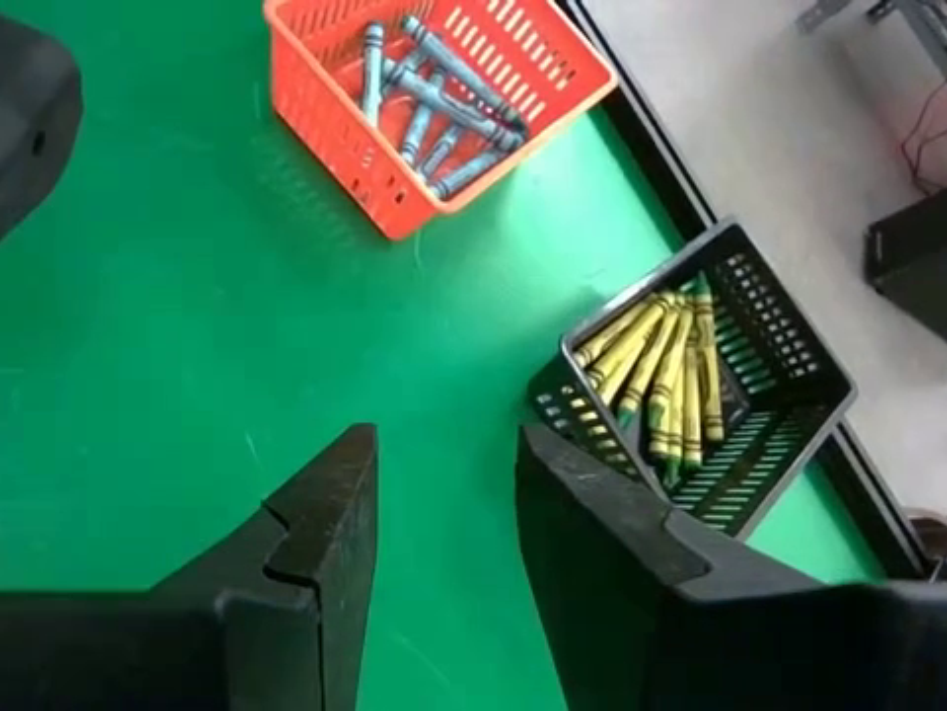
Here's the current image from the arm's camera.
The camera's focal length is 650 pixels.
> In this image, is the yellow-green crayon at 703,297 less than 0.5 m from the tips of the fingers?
Yes
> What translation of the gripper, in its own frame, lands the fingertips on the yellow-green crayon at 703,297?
Right 0.153 m, down 0.039 m, forward 0.238 m
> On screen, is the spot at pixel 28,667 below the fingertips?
Yes
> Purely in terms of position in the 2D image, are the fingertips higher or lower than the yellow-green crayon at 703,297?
Lower
